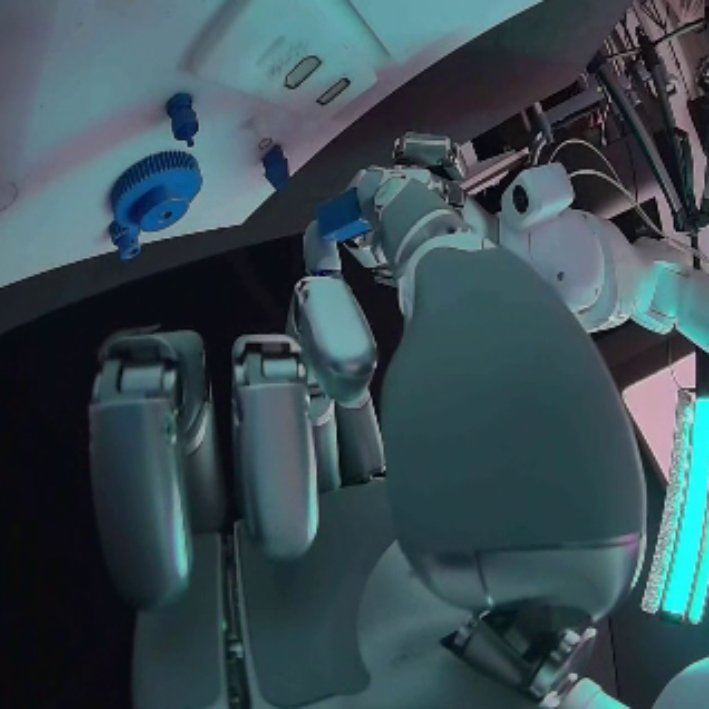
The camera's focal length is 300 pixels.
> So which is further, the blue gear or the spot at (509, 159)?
spot at (509, 159)
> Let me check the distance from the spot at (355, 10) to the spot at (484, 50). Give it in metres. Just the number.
0.178
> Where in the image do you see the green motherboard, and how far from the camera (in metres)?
not in this picture
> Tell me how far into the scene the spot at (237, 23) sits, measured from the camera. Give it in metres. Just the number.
0.086
